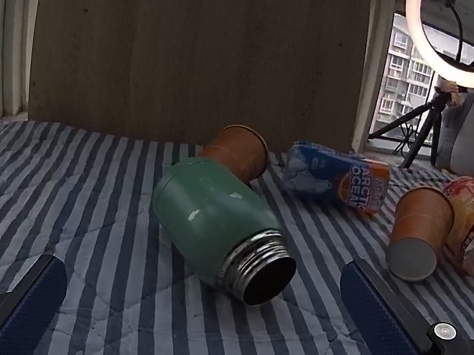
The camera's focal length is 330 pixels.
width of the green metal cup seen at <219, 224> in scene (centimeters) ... 7.0
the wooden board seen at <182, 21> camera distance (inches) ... 18.7
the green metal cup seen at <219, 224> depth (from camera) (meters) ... 0.223
